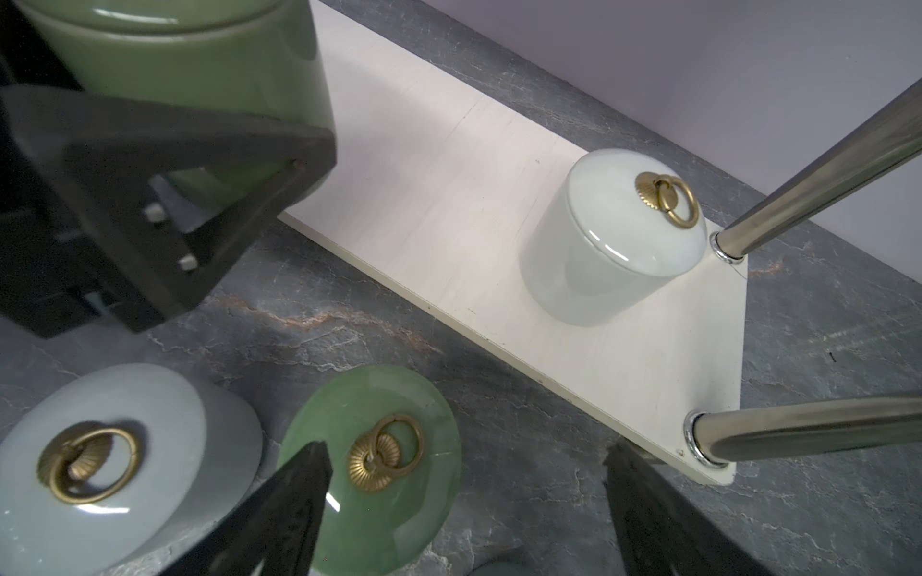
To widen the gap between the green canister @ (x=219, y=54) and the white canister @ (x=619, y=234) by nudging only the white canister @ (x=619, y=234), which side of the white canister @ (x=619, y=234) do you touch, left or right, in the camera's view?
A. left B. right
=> A
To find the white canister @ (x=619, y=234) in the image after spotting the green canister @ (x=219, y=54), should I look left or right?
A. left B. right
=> B
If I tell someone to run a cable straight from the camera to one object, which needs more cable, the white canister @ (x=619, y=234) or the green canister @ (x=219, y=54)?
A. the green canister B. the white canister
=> B
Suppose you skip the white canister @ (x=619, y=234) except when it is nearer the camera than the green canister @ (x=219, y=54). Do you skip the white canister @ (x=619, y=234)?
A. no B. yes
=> B
